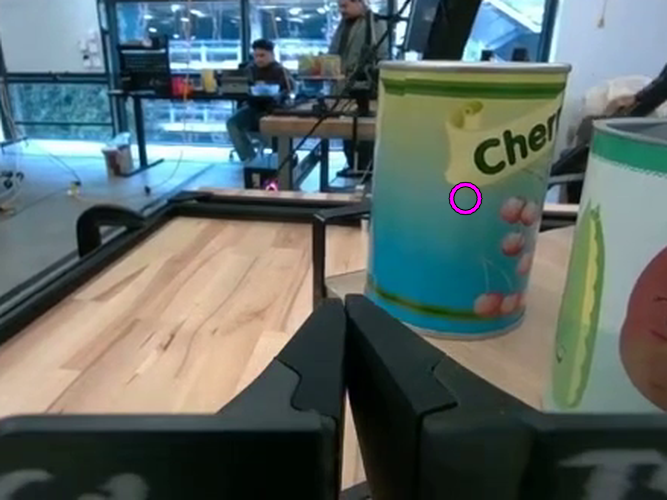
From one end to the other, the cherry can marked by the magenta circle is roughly 10 centimeters.
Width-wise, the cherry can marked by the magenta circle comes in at 6 centimeters.
